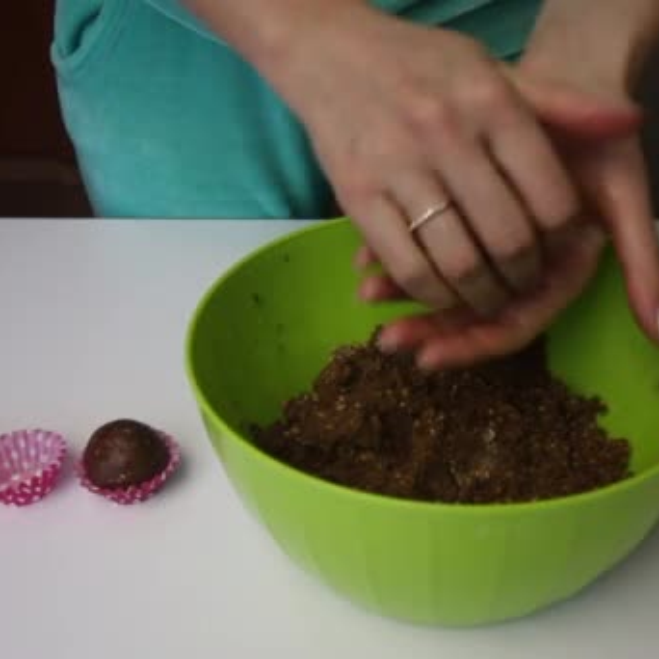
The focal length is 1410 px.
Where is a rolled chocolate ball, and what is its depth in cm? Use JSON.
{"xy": [124, 453], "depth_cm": 66.3}
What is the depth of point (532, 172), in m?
0.581
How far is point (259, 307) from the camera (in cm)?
70.4
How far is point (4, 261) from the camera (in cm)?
84.8
